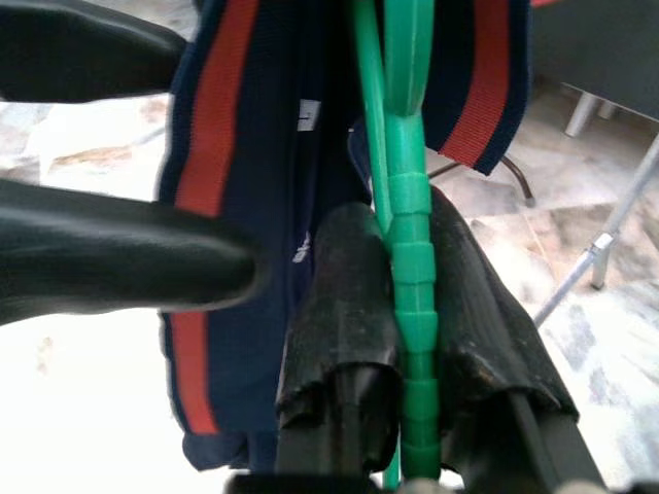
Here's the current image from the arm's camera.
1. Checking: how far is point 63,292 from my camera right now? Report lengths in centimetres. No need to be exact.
approximately 7 cm
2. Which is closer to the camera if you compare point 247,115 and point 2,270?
point 2,270
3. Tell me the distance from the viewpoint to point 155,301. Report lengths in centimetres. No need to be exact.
approximately 8 cm
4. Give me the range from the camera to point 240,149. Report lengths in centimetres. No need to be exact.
approximately 11 cm
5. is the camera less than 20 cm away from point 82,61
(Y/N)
Y
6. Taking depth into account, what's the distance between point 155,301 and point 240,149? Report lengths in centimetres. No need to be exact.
approximately 5 cm
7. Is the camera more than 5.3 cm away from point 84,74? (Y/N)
Y
